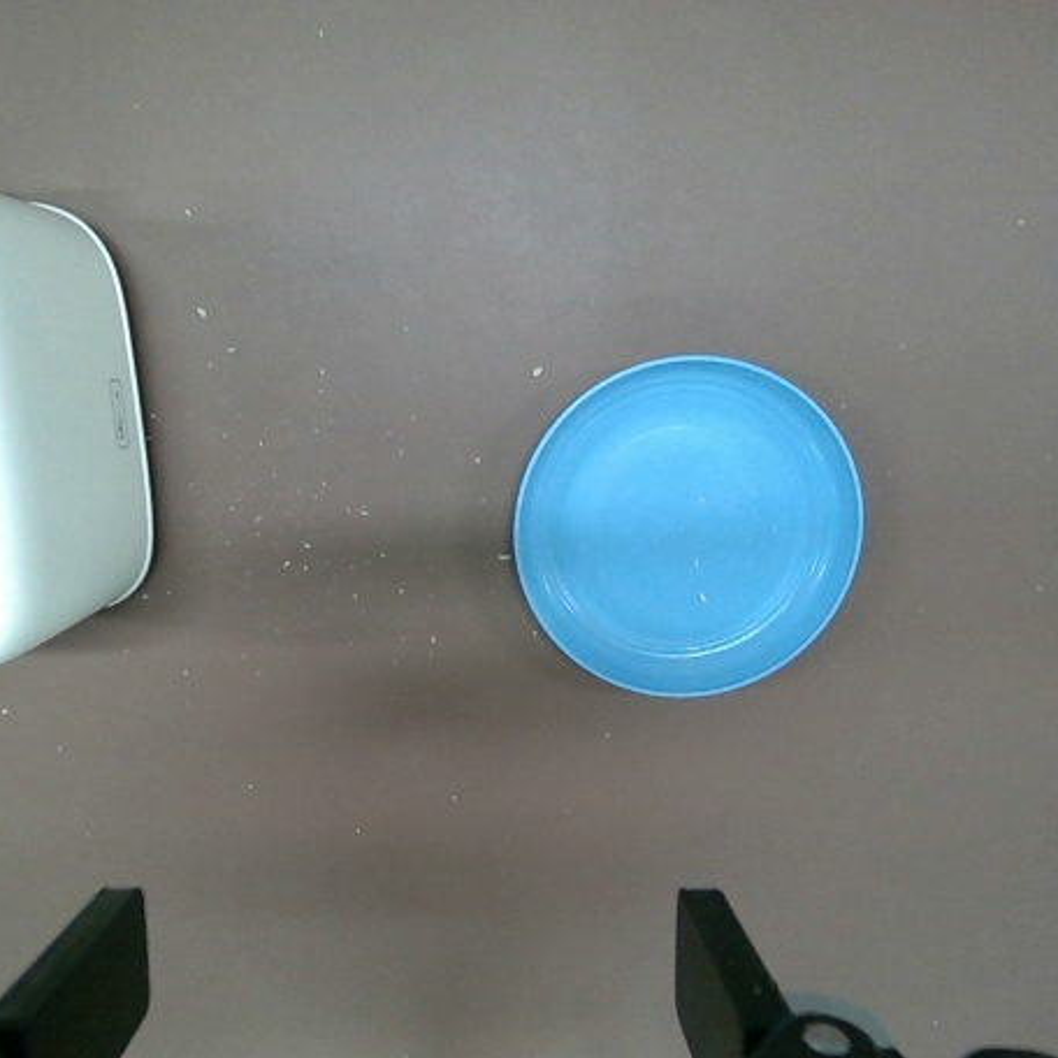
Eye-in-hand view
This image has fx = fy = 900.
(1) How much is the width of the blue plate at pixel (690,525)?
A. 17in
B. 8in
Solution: B.
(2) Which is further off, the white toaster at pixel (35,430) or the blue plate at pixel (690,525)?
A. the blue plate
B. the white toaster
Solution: A.
